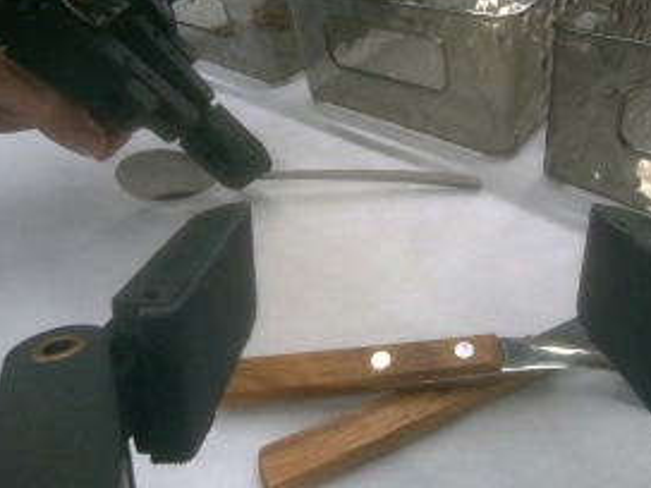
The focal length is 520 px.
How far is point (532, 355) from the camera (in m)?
0.169
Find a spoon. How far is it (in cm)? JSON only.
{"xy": [161, 175], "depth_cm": 25.3}
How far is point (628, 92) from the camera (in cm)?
19.9
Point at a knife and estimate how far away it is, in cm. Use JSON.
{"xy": [281, 376], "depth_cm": 17.2}
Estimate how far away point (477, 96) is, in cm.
25.4
